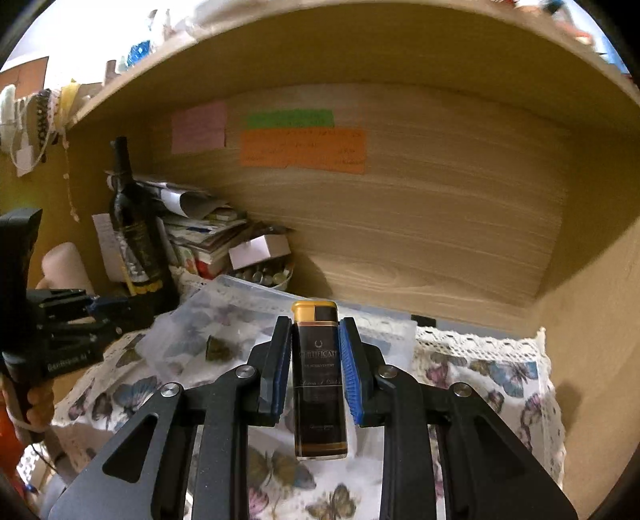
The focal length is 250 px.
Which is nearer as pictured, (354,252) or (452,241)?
(452,241)

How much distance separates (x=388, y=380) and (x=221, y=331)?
30.1 centimetres

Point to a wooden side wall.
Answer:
[592,319]

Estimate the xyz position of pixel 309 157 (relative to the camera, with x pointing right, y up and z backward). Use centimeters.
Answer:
(-0.7, 15.5, -33.1)

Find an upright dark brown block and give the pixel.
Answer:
(321, 379)

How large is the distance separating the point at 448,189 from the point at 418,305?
19.3 centimetres

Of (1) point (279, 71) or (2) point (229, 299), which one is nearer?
(1) point (279, 71)

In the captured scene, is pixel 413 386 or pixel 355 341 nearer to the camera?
pixel 413 386

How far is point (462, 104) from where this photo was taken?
217mm

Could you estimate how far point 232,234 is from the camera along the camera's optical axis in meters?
0.370

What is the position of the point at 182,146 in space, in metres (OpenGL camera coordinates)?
(-0.259, 0.234, -0.395)

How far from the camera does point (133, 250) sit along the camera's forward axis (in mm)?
287

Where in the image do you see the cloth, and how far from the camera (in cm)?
[499, 371], 24.0 cm

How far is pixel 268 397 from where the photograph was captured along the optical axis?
0.230ft

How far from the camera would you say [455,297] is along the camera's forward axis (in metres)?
0.344

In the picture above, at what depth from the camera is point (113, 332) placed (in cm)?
13.5

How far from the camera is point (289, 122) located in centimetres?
31.3

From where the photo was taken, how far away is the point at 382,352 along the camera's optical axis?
299 mm

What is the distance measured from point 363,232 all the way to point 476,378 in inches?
10.35

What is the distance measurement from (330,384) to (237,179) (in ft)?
1.244
